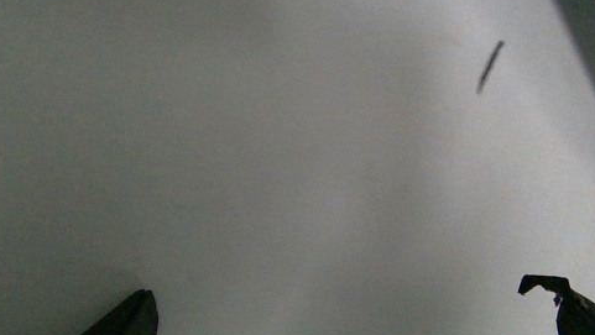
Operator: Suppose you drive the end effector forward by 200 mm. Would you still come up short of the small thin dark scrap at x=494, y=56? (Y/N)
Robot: N
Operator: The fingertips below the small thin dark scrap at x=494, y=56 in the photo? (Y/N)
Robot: Y
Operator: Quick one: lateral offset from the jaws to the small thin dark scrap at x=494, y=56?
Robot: 2.4 in to the right
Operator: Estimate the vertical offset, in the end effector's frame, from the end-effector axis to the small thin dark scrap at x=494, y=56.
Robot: 0.9 in up
